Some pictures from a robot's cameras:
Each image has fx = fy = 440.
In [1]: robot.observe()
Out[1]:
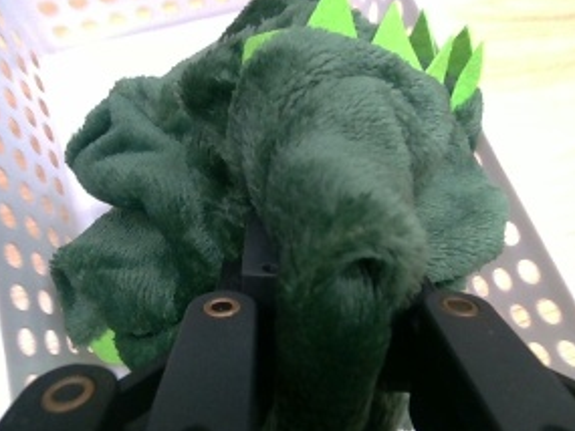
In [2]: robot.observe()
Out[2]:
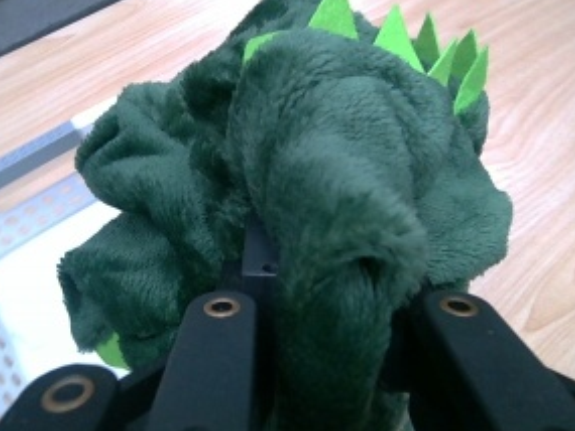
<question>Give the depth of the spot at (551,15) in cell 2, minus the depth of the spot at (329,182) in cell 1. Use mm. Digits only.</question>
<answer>352</answer>
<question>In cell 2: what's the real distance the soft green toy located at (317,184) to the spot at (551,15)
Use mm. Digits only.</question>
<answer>469</answer>
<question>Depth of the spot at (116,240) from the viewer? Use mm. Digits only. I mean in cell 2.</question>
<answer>123</answer>
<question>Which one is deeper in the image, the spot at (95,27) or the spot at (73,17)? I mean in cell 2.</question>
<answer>spot at (73,17)</answer>
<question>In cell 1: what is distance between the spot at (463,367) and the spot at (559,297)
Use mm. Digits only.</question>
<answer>101</answer>
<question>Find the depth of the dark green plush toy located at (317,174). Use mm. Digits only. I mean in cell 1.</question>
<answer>73</answer>
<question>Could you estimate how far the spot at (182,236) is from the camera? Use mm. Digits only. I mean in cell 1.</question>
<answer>114</answer>
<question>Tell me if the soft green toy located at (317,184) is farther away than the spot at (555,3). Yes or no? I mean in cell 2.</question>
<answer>No</answer>
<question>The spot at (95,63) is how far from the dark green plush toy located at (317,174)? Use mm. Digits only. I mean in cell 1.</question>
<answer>199</answer>
